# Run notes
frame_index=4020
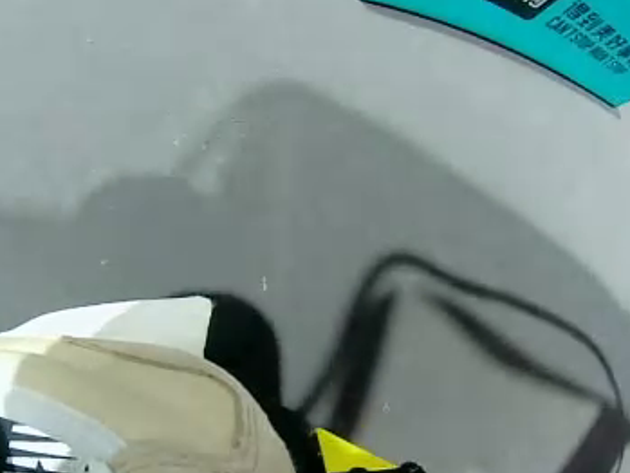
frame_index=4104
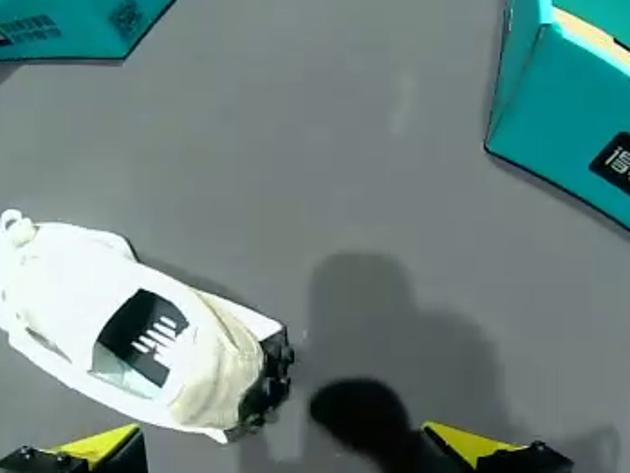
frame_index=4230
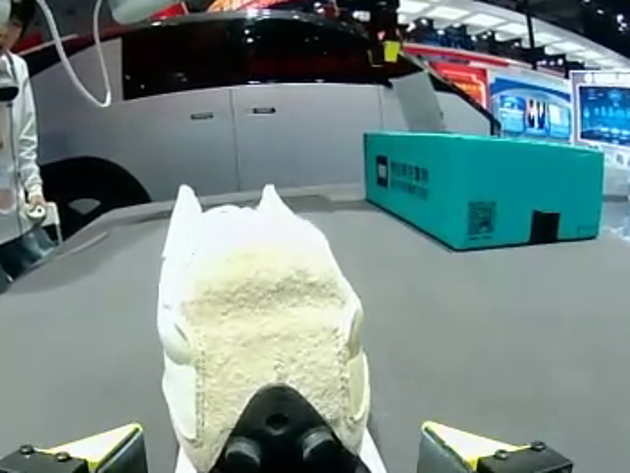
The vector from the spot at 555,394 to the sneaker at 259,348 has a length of 19.8 cm.
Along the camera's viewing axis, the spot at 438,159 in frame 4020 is 22.4 cm out.
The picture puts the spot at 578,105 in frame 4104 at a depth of 19.8 cm.
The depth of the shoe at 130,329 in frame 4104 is 22.6 cm.
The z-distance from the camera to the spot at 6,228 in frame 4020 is 14.0 cm.
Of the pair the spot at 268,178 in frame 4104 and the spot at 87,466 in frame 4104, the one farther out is the spot at 268,178 in frame 4104.
